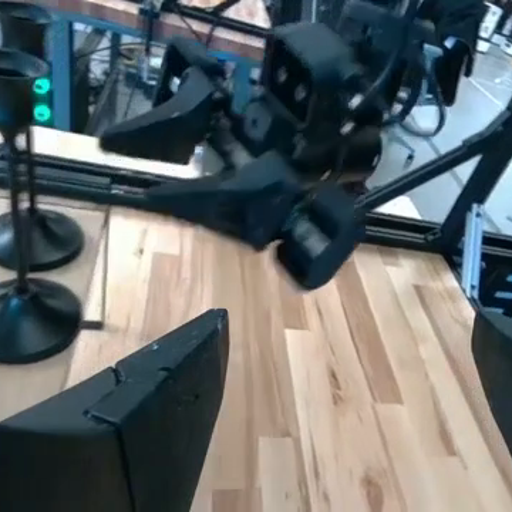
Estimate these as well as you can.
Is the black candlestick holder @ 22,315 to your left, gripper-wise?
yes
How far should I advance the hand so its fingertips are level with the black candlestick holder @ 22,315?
6.2 in
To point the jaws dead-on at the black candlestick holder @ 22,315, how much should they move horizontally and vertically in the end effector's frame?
left by 7.5 in / down by 2.9 in
